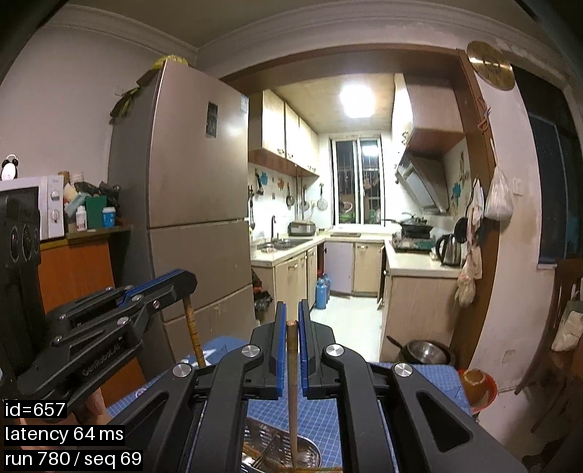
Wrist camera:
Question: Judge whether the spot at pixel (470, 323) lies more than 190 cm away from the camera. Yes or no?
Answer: No

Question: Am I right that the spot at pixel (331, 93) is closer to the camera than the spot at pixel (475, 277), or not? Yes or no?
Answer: No

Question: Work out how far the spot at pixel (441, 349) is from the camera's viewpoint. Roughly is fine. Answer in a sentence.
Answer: The depth is 111 cm.

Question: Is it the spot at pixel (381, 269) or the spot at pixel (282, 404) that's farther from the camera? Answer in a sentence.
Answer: My answer is the spot at pixel (381, 269).

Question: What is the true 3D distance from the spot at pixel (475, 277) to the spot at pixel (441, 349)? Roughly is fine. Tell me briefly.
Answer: About 55 cm, straight-line.

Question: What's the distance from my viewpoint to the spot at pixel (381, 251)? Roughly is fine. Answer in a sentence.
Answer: Its depth is about 260 cm.

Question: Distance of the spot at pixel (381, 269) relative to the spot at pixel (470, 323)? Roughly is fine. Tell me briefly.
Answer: Somewhere around 145 cm.

